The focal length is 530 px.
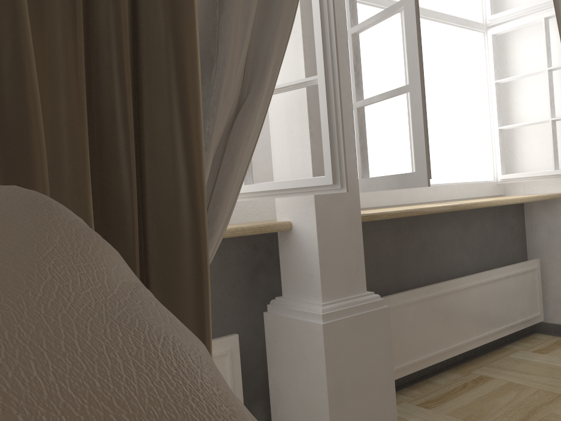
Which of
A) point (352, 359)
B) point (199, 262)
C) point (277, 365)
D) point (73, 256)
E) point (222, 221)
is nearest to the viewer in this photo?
point (73, 256)

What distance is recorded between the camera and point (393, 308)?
2.23m

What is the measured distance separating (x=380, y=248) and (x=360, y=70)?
797 mm

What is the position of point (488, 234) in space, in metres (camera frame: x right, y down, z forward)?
(1.13, 0.13, 2.88)

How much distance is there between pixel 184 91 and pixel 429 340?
6.19ft

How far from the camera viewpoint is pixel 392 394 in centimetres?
175

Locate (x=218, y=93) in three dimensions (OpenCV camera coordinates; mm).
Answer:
(-116, -221, 999)

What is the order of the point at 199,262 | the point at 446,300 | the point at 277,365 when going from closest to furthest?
the point at 199,262, the point at 277,365, the point at 446,300

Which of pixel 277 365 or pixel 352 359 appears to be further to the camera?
pixel 277 365

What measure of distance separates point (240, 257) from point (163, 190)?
1.06m

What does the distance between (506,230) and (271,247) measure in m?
1.65

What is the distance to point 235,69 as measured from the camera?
104cm

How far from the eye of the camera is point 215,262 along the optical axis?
184 cm

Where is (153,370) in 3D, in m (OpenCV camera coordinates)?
(-0.05, 0.06, 0.19)

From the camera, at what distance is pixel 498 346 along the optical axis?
113 inches

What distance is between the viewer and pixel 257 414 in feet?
6.31

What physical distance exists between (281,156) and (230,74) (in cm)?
73

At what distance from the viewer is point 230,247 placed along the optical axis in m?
1.88

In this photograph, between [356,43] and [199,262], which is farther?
[356,43]

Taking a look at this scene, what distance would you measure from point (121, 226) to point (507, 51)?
9.65 ft

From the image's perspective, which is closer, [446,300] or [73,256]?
[73,256]

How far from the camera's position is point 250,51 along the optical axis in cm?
113

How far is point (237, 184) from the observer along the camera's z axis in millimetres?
1052
